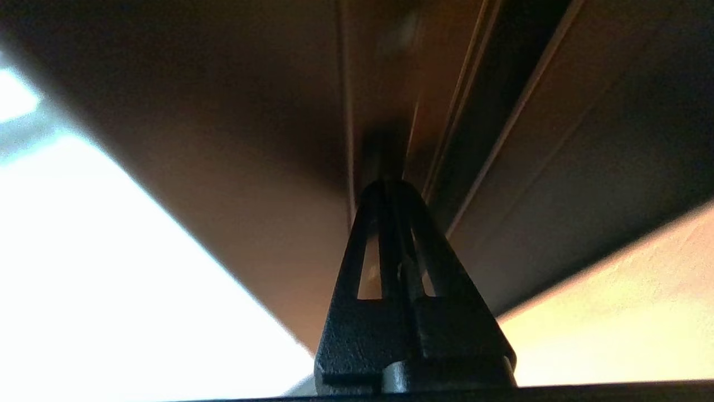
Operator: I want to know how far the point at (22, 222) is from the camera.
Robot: 126 cm.
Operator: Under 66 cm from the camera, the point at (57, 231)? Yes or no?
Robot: No.
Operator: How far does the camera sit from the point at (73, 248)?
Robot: 124 cm.
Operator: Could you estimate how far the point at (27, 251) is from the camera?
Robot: 122 cm.
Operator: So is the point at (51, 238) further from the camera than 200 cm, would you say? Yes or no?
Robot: No.
